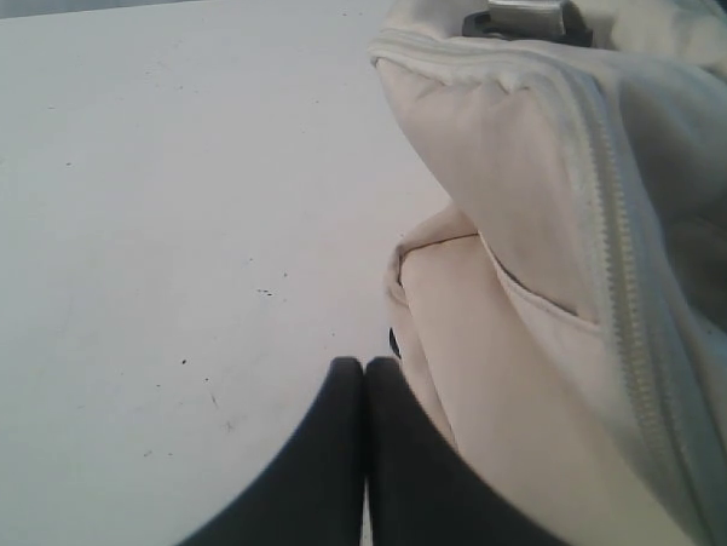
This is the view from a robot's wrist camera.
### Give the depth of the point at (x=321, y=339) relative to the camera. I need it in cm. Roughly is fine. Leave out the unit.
30

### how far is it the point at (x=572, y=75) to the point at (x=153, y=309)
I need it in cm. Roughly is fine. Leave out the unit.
26

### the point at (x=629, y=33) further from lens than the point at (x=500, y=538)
Yes

